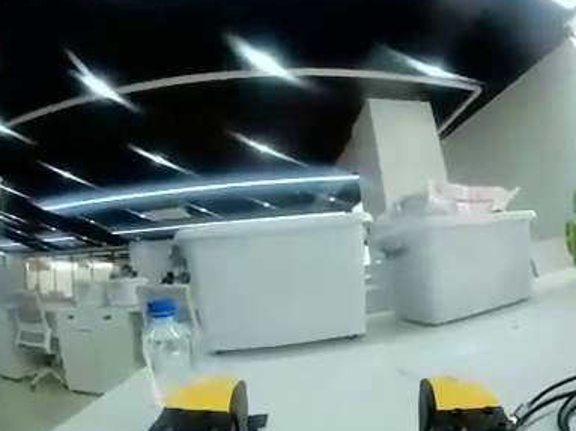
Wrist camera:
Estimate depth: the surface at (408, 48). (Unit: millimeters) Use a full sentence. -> The z-distance from the camera to the surface at (408, 48) is 2485 mm.
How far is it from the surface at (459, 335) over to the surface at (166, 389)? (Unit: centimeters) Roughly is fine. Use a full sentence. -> The Euclidean distance from the surface at (459, 335) to the surface at (166, 389) measures 51 cm.
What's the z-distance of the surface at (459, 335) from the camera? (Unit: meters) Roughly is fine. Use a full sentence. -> Measured from the camera, the surface at (459, 335) is 0.51 m away.
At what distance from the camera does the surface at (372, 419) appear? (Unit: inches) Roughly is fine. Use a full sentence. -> From the viewpoint of this photo, the surface at (372, 419) is 10 in away.
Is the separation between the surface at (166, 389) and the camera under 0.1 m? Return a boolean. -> False
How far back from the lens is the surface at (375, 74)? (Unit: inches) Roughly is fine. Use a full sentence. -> Seen from the camera, the surface at (375, 74) lies at a depth of 107 in.
